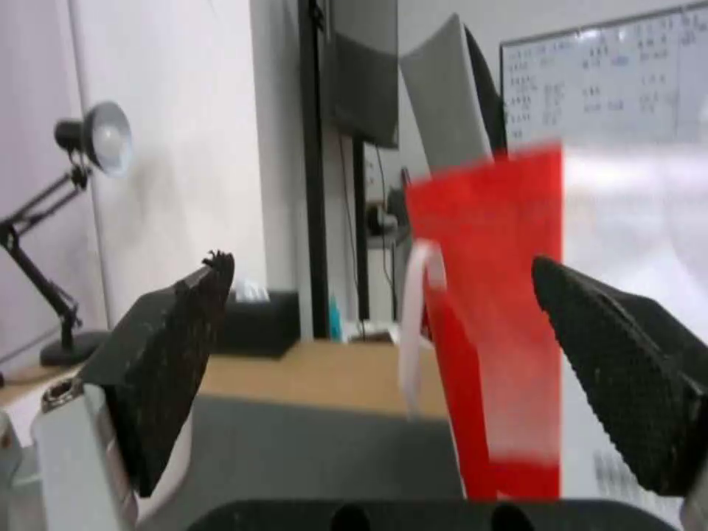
measured depth of the surface at [296, 98]: 1078 millimetres.
measured depth of the surface at [21, 161]: 1004 millimetres.
measured depth of the surface at [439, 296]: 278 millimetres.
